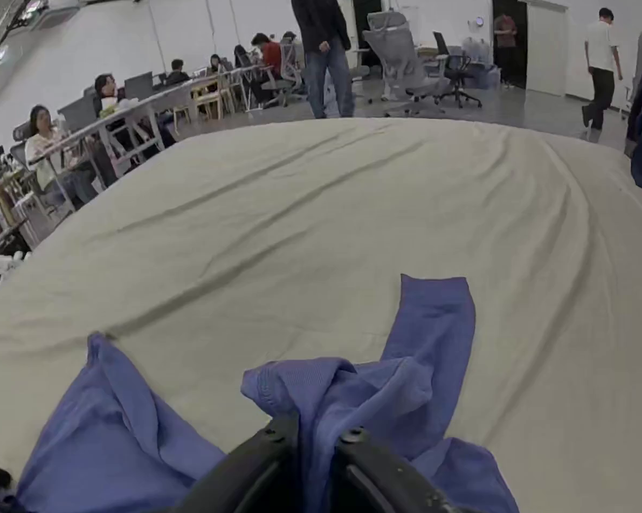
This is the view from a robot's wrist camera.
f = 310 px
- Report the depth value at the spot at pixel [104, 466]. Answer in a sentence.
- Its depth is about 8.6 in.
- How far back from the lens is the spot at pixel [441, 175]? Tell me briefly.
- Roughly 24.2 in.
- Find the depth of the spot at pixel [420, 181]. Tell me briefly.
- 23.6 in or so.
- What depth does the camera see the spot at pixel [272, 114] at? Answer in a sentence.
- It's roughly 161.1 in from the lens.
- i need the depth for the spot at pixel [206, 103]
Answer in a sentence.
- It's roughly 182.3 in from the lens.
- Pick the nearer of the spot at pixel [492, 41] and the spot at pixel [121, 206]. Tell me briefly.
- The spot at pixel [121, 206], it seems.
